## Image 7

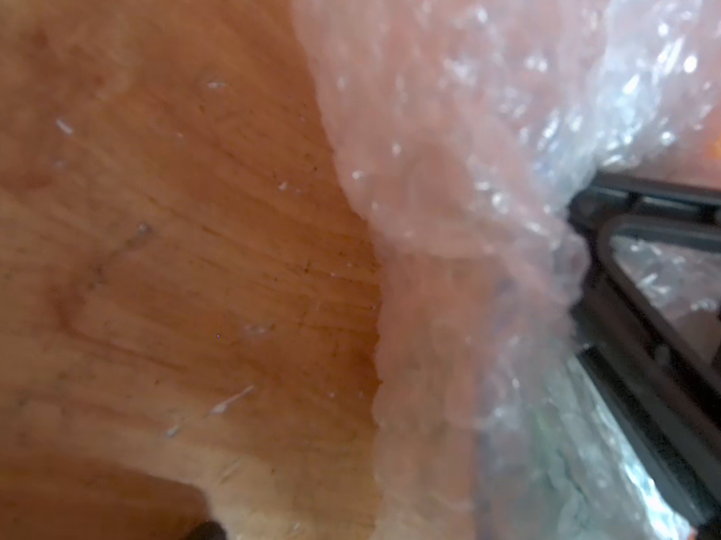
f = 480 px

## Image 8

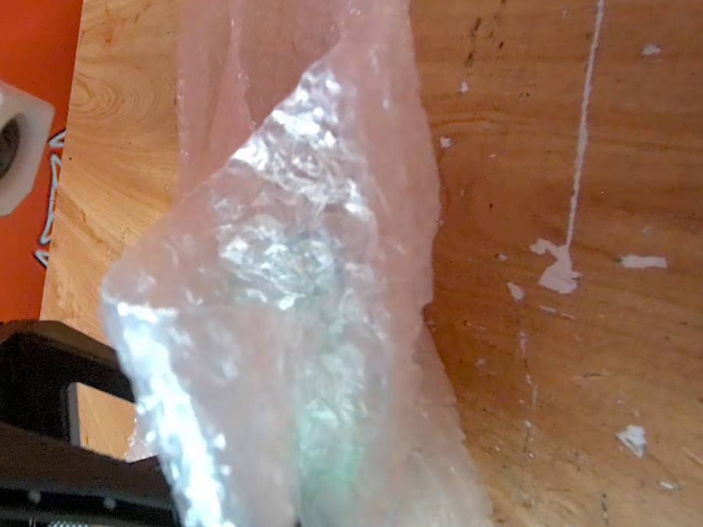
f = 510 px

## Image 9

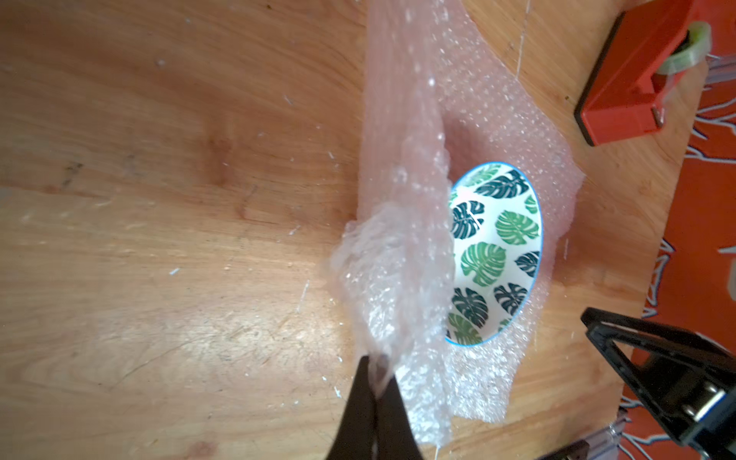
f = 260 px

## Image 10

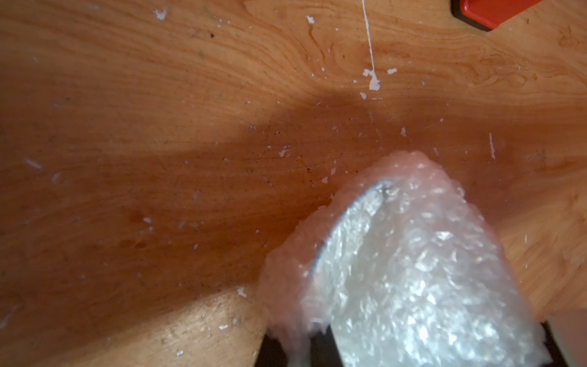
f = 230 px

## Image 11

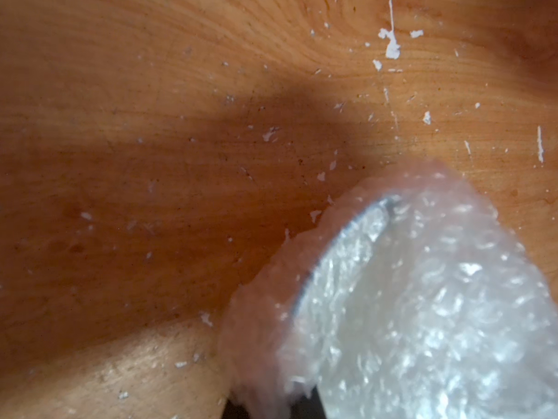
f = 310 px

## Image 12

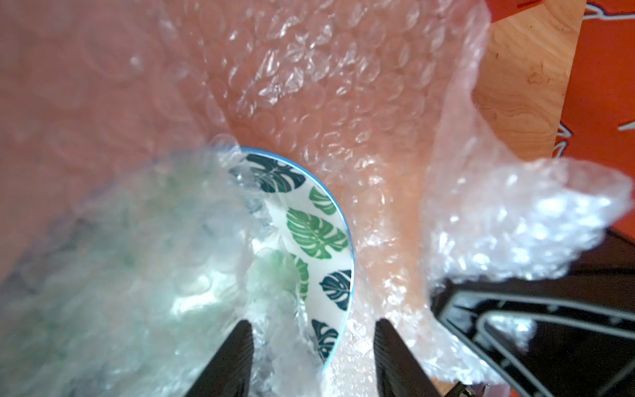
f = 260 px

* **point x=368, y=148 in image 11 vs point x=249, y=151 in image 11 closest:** Point x=249, y=151 in image 11
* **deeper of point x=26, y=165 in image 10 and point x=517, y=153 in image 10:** Point x=517, y=153 in image 10
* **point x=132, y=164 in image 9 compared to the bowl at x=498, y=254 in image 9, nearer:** Point x=132, y=164 in image 9
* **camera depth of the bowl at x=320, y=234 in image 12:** 16 centimetres
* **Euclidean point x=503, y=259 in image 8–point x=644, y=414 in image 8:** 5 centimetres
